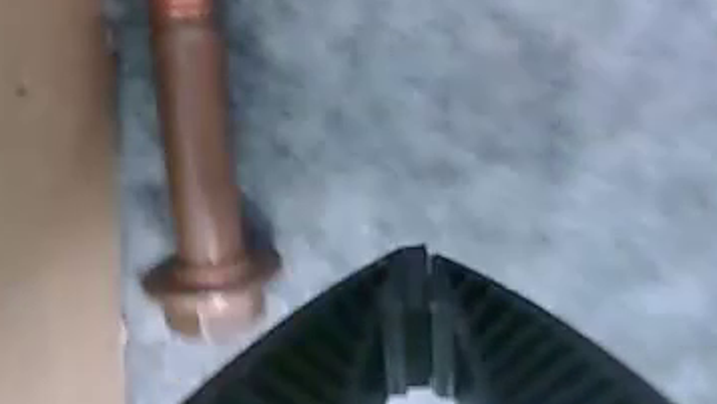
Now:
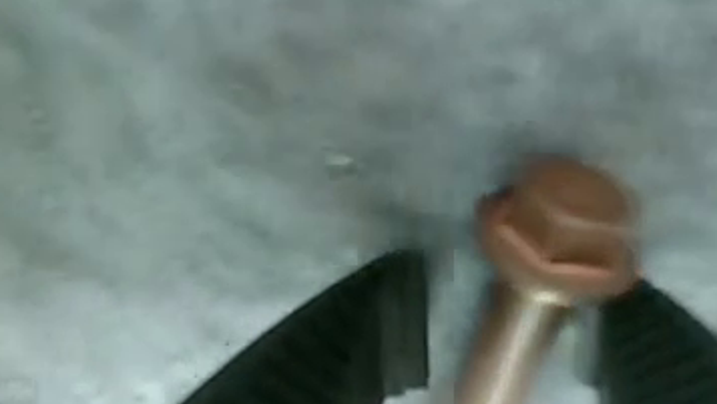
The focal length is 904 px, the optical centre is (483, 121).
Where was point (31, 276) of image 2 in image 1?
hidden
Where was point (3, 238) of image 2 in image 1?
hidden
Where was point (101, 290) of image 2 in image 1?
out of view
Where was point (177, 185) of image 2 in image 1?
hidden
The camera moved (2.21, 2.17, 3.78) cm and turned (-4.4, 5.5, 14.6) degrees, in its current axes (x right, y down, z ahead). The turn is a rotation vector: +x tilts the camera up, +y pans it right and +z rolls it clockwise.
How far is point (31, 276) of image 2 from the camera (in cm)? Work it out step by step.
In image 1: hidden, so can't triangulate
Depth by eye: about 11.8 cm
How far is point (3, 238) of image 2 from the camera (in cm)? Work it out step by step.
In image 1: hidden, so can't triangulate
Depth by eye: about 11.5 cm
